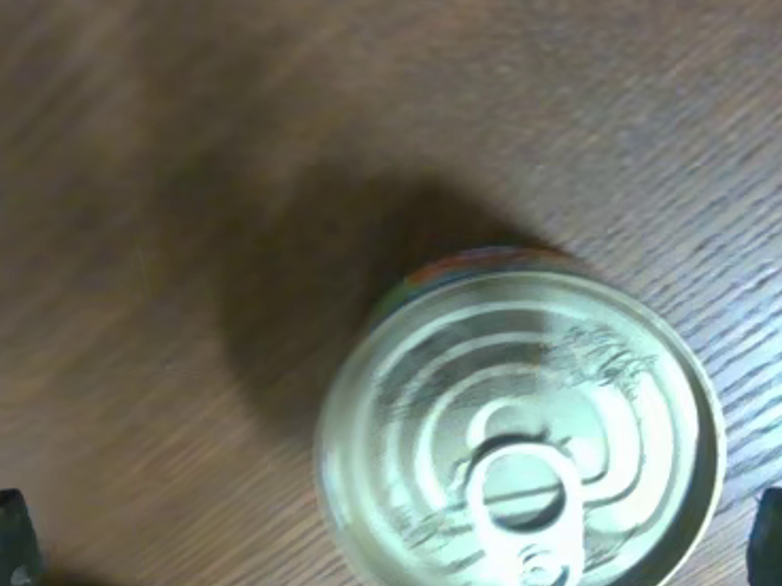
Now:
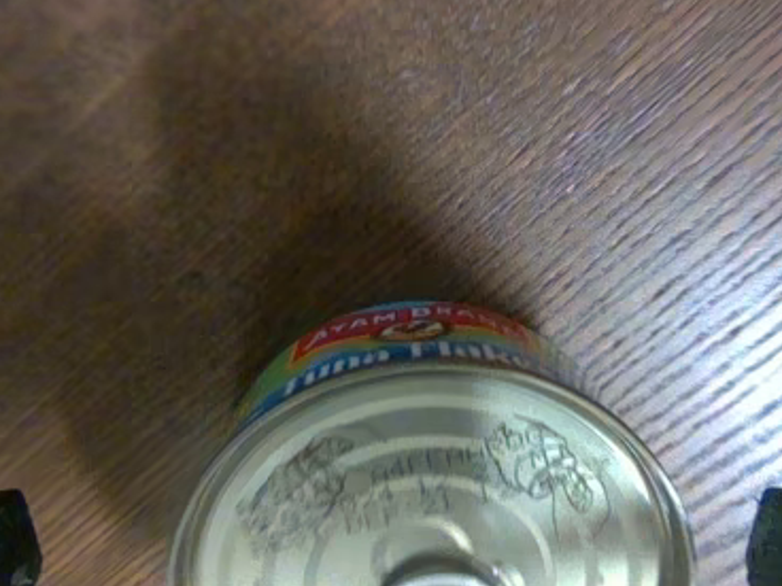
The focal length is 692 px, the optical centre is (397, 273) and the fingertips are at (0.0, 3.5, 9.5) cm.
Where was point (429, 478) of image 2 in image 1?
[518, 366]
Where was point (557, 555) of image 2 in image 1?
[615, 434]
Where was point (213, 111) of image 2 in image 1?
[354, 95]
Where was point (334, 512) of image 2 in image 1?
[446, 391]
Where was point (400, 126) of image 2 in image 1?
[497, 109]
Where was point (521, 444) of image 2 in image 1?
[590, 341]
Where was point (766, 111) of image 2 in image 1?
out of view
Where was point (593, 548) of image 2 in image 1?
[643, 431]
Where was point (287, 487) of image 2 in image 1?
[411, 369]
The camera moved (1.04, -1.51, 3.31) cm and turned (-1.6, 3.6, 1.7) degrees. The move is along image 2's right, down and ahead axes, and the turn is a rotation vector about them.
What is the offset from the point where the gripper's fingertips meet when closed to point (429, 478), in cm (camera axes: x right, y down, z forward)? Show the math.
In image 1: (518, 366)
Lens distortion: small
Without the rotation = (518, 366) rotated by (1.6, -3.6, -1.7) degrees = (476, 343)
Parallax in y = 343 − 478 = -135 px
Pixels from centre = 343 − 273 = 70 px
Depth = (focal length × move down − pixels from centre × move ahead) / parallax = (692 × (-1.51) − 70 × 3.31) / (-135) = (-1044.92 − 231.7) / (-135) = -1276.62 / (-135) = 9.5 cm
Right of the camera = (x − centre x) × depth / focal length = (429 − 397) × 9.5 / 692 = 0.4 cm
Down from the camera = (y − centre y) × depth / focal length = (478 − 273) × 9.5 / 692 = 2.8 cm
From the fingertips = (right, down, depth) − fingertips = (0.4, 2.8, 9.5) − (0.0, 3.5, 9.5) = (0.4, -0.7, 0.0) cm
Would the fingertips close on that exact spot? yes
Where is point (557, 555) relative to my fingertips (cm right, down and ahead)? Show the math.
In image 1: (615, 434)
Lens distortion: small
Without the rotation = (615, 434) rotated by (1.6, -3.6, -1.7) degrees = (571, 405)
Parallax in y = 405 − 555 = -150 px
Pixels from centre = 405 − 273 = 132 px
Depth = (focal length × move down − pixels from centre × move ahead) / parallax = (692 × (-1.51) − 132 × 3.31) / (-150) = (-1044.92 − 436.92) / (-150) = -1481.84 / (-150) = 9.9 cm
Right of the camera = (x − centre x) × depth / focal length = (557 − 397) × 9.9 / 692 = 2.3 cm
Down from the camera = (y − centre y) × depth / focal length = (555 − 273) × 9.9 / 692 = 4.0 cm
From the fingertips = (right, down, depth) − fingertips = (2.3, 4.0, 9.9) − (0.0, 3.5, 9.5) = (2.3, 0.5, 0.4) cm
Would the fingertips close on that exact spot? maybe
